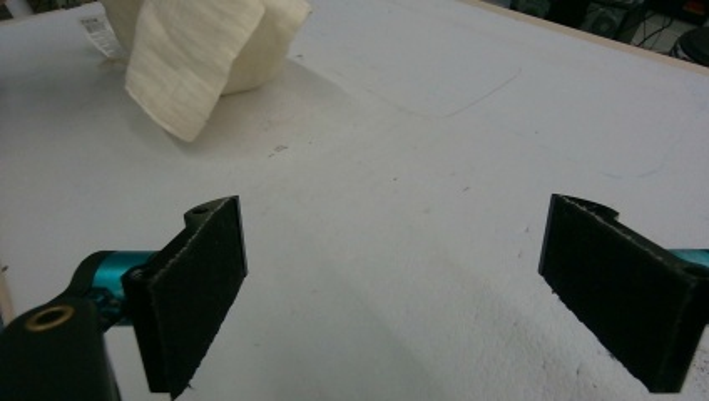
**Question:** Which one's further back, the spot at (310, 223) or the spot at (39, 65)? Tell me briefly.
**Answer:** The more distant is the spot at (39, 65).

**Question:** How do the spot at (485, 167) and the spot at (452, 50) compare, which is closer to the camera? Tell me briefly.
**Answer:** The spot at (485, 167), it seems.

**Question:** What is the distance between the cloth at (204, 45) and the spot at (226, 381), measured point to point? Tell me briefly.
**Answer:** It's about 7.4 inches.

**Question:** What depth would a depth sensor at the camera report for the cloth at (204, 45)? Tell me briefly.
**Answer:** Looks like 8.7 inches.

**Question:** Could you estimate how far the spot at (226, 381) is from the camera? Tell me briefly.
**Answer:** It's roughly 5.8 inches from the lens.

**Question:** In this picture, how far from the camera is the spot at (291, 161)? Tell me briefly.
**Answer:** 9.5 inches from the camera.

